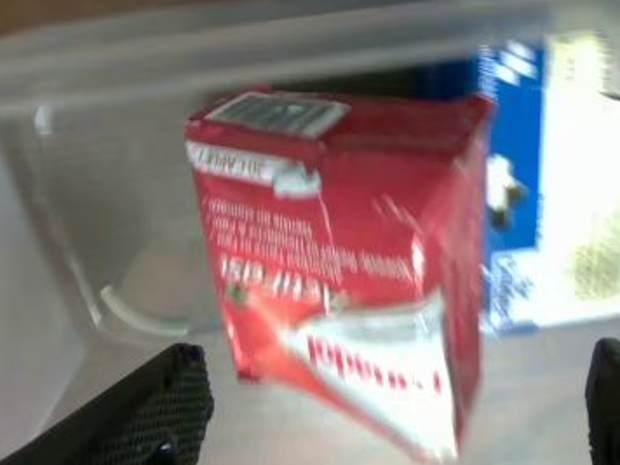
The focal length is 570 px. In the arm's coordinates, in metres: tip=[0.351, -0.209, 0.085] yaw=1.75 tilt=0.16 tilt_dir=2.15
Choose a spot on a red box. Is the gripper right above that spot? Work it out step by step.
Red box: at (338, 178)
Spot straight below the gripper: (358, 267)
Offset right in the picture ≈ -0.004 m
Offset up in the picture ≈ 0.020 m
Picture right, in the arm's axes = (cos(yaw), sin(yaw)) = (cos(1.75), sin(1.75)) = (-0.178, 0.984)
Picture up, in the arm's axes = (-sin(yaw), cos(yaw)) = (-0.984, -0.178)
Move = offset right × picture right + offset up × picture up = -0.004 × (-0.178, 0.984) + 0.020 × (-0.984, -0.178) = (-0.019, -0.007) m
Target = tip + move = (0.351, -0.209) + (-0.019, -0.007) = (0.332, -0.216) m
Length of the move = √((-0.019)² + (-0.007)²) = 0.02025 m
Lined up (within 0.02 m)? 0.02025 ≥ 0.02, so no
